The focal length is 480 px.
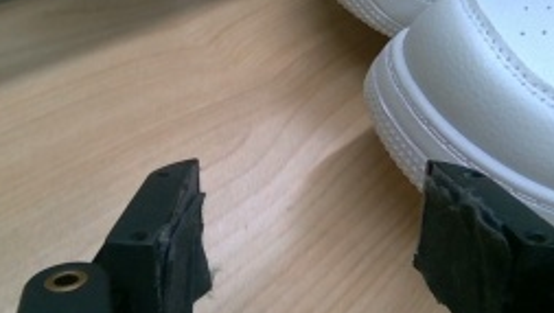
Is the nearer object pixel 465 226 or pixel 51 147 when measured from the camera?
pixel 465 226

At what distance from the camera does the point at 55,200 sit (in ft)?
0.518

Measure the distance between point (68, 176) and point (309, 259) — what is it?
0.090 meters

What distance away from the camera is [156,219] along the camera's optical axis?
0.078 meters

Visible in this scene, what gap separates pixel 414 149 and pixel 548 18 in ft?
0.178

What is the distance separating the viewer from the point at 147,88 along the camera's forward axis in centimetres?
19.5

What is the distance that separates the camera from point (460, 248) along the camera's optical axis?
88 mm

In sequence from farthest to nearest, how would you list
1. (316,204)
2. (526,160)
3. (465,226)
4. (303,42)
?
(303,42), (316,204), (526,160), (465,226)

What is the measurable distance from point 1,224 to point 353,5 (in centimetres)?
16.1

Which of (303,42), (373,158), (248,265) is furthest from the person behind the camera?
(303,42)

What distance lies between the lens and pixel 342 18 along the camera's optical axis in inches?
10.02

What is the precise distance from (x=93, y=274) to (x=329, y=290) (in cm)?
11.2

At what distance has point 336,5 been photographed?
0.259 meters

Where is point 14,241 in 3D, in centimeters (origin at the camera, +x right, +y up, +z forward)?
(-8.3, -2.7, 14.6)

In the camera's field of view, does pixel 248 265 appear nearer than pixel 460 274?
No

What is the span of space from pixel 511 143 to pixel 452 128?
1.7 cm

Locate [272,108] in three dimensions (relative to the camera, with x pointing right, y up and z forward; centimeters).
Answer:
(-0.2, 2.0, 20.7)

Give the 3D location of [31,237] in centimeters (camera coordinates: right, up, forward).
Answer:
(-7.9, -2.6, 14.9)

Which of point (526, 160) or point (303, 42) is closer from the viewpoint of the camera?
point (526, 160)

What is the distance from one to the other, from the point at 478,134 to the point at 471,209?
0.221 ft

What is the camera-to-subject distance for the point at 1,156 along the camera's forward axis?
0.529 feet

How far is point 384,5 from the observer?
0.659 feet

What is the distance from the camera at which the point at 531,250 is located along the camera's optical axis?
2.83 inches
